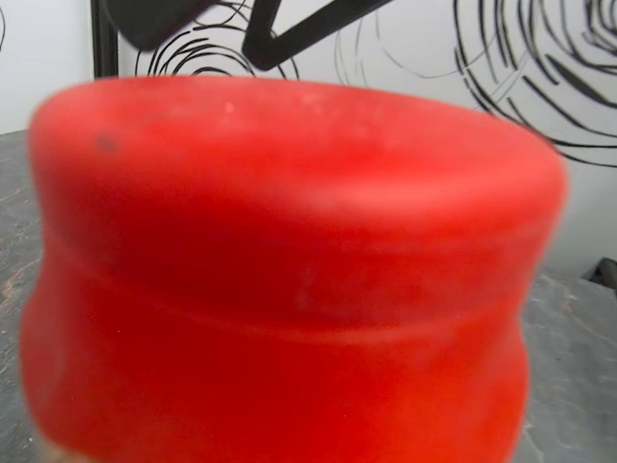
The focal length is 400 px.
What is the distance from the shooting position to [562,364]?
1.043 feet

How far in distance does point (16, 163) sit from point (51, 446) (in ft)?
1.522

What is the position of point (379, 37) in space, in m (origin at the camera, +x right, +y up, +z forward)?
(0.080, 0.214, 0.486)

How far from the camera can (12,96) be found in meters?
0.510

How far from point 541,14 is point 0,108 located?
26.11 inches

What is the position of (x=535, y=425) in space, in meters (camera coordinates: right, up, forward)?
(0.132, -0.108, 0.264)

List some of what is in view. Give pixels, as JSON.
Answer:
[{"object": "lid", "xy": [284, 308]}]

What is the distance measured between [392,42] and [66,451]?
0.503 meters

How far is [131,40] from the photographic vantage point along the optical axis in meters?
0.088

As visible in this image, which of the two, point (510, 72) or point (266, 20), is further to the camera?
point (510, 72)

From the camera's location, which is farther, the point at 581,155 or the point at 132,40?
the point at 581,155

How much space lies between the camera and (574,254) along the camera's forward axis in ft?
1.617

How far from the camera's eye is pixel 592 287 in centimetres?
42.9

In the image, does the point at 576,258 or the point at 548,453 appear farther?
the point at 576,258

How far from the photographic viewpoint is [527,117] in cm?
46.4

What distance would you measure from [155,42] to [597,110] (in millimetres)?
482

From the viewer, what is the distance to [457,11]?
0.453 metres

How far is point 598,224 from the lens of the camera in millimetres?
477
